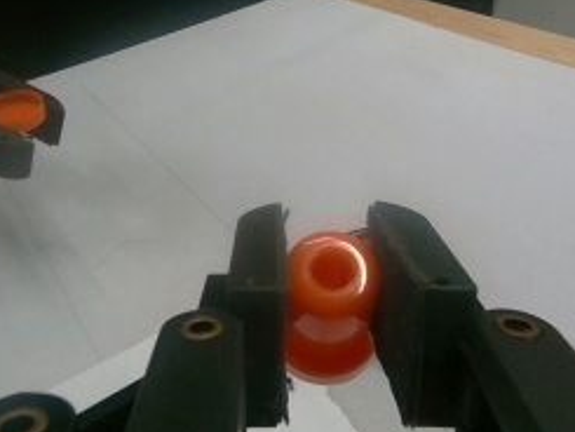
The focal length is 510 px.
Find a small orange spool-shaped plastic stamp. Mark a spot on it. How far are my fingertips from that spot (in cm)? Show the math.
Where the fingertips would meet: pixel (323, 247), depth ≈ 11.2 cm
Small orange spool-shaped plastic stamp: pixel (334, 273), depth ≈ 9.4 cm
Ahead = object depth − fingertip depth = 9.4 − 11.2 = -1.8 cm
Right of the fingertips ≈ 0.1 cm
Down from the fingertips ≈ 0.4 cm
Straight-line distance = √(ahead² + right² + down²) = √((-1.8)² + 0.1² + 0.4²) = 1.8 cm
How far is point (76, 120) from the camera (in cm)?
39.9
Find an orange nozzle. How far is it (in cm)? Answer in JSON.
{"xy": [15, 106], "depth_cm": 23.9}
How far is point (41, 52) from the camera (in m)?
0.619
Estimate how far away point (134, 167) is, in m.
0.340
